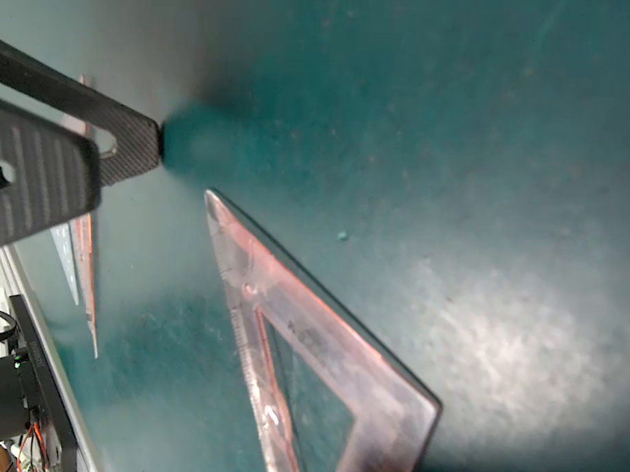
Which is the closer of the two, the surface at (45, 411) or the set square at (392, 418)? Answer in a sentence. Of the two, the surface at (45, 411) and the set square at (392, 418), the one nearest the camera is the set square at (392, 418).
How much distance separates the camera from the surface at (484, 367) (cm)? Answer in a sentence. The surface at (484, 367) lies at roughly 7.6 cm from the camera.
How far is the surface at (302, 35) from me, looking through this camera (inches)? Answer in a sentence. From where the picture was taken, the surface at (302, 35) is about 3.9 in away.
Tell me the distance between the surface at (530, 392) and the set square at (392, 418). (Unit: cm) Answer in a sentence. The segment joining the surface at (530, 392) and the set square at (392, 418) has a length of 2.9 cm.
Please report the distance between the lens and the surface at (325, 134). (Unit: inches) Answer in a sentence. The surface at (325, 134) sits 3.8 in from the camera.
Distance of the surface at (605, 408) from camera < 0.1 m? Yes
